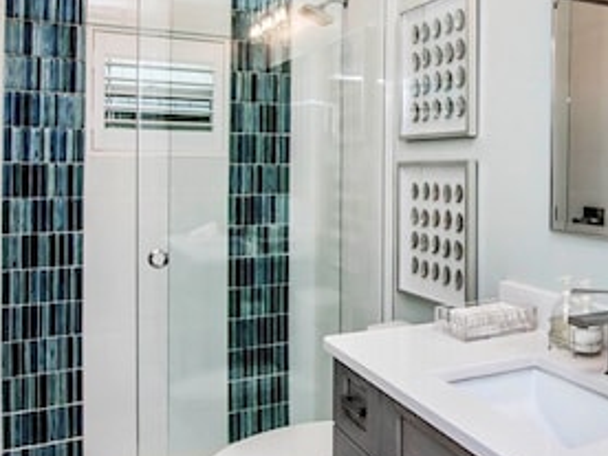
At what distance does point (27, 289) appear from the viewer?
3.02 meters

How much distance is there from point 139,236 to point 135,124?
1.55 ft

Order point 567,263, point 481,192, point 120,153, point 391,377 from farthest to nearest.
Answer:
1. point 120,153
2. point 481,192
3. point 567,263
4. point 391,377

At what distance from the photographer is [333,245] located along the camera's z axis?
2768mm

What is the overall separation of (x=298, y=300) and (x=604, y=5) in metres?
1.68

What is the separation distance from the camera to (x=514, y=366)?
1.46m

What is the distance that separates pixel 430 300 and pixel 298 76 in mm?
1030

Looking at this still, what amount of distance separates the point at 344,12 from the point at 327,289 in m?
1.11

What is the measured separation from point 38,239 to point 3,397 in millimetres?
633

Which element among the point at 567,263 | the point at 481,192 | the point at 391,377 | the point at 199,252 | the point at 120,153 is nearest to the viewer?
the point at 391,377

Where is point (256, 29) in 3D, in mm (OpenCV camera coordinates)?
(-164, -740, 2569)

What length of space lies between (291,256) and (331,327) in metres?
0.32

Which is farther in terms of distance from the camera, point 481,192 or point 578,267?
point 481,192

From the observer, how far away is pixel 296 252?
2.74m

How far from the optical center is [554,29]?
1.61 m

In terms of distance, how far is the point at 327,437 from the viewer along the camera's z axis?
226cm

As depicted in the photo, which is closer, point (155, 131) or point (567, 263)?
point (567, 263)

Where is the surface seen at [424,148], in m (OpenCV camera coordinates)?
(0.42, -0.28, 2.31)

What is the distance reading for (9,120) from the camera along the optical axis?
293 cm

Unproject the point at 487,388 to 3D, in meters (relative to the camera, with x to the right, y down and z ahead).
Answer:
(0.40, 0.35, 1.45)

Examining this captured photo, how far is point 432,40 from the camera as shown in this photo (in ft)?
7.20

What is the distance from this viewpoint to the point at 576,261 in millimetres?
1598
